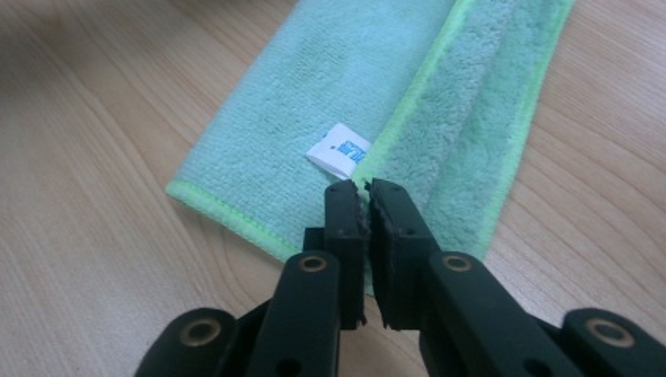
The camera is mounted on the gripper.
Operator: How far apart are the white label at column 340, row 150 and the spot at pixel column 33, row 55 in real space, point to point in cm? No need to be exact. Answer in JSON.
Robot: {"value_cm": 19}
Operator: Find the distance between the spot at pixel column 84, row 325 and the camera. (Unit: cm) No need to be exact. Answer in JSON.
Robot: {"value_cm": 13}
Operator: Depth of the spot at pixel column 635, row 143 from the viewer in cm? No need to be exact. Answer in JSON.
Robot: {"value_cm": 14}
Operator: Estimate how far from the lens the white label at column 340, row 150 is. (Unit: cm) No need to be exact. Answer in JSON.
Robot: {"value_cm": 14}
